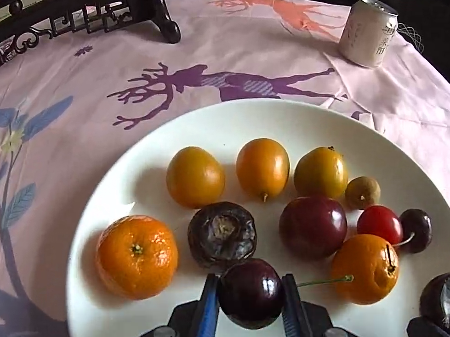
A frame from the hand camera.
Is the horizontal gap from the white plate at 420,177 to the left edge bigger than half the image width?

Yes.

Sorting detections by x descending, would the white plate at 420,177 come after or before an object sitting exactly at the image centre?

Before.

